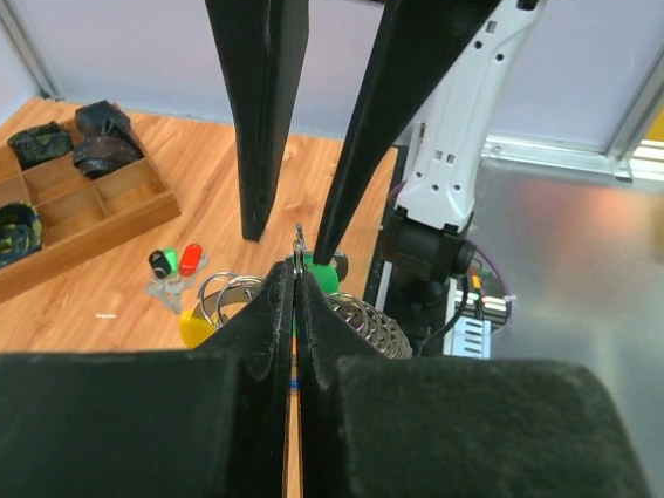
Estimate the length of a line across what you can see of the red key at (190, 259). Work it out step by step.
Physical size ≈ 4.4 cm
Opposite edges: (185, 275), (195, 244)
Size in pixels = √((195 - 185)² + (275 - 244)²) = 33 px
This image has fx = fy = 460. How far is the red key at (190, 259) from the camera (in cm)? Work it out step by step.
Distance = focal length × physical size / size in pixels = 460 × 4.4 / 33 = 61.3 cm
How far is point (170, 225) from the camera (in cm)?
64.2
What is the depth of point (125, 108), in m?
0.909
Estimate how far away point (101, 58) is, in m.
0.830
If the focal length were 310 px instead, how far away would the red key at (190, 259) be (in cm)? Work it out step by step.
Distance = focal length × physical size / size in pixels = 310 × 4.4 / 33 = 41.3 cm
